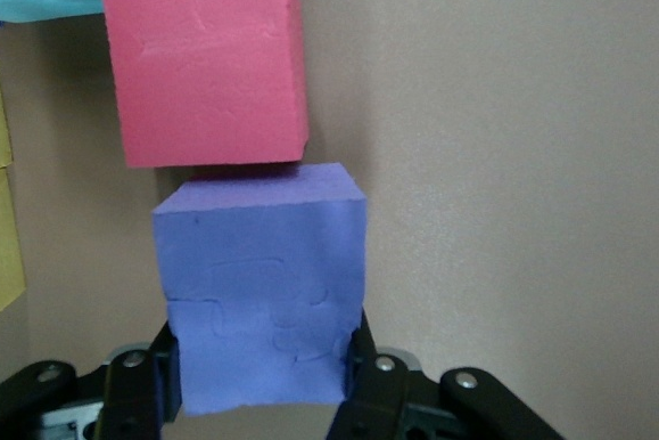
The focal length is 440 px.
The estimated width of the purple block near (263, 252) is 5.6 centimeters.
